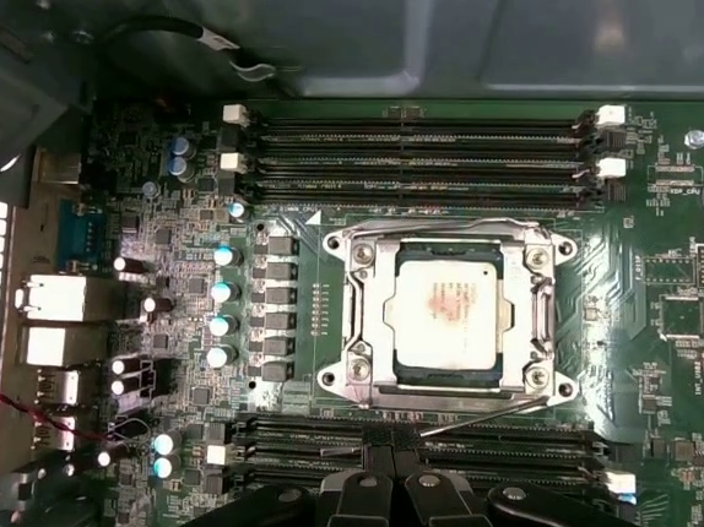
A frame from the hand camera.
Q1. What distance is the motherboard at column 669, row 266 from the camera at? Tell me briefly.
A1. In camera coordinates, the motherboard at column 669, row 266 has a depth of 0.190 m.

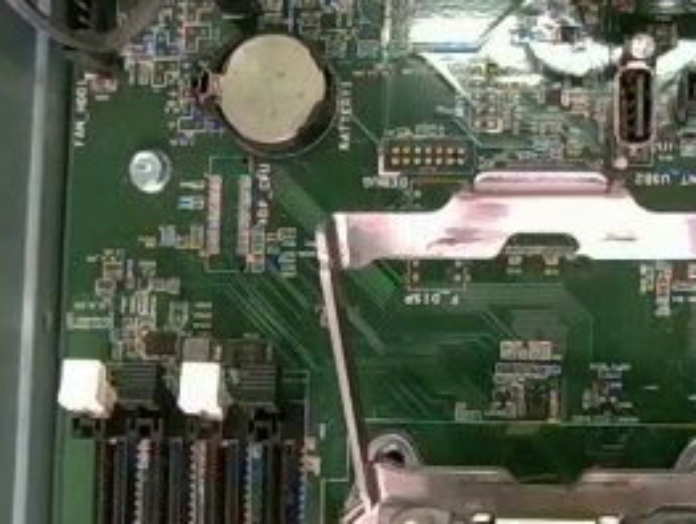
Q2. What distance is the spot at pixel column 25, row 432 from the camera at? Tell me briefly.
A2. In camera coordinates, the spot at pixel column 25, row 432 has a depth of 0.195 m.

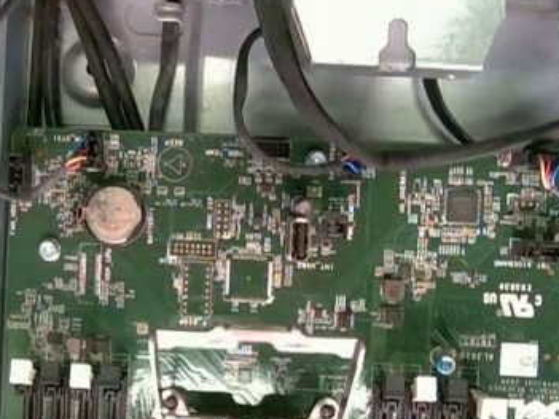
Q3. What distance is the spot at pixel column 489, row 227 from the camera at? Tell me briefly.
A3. In camera coordinates, the spot at pixel column 489, row 227 has a depth of 0.230 m.

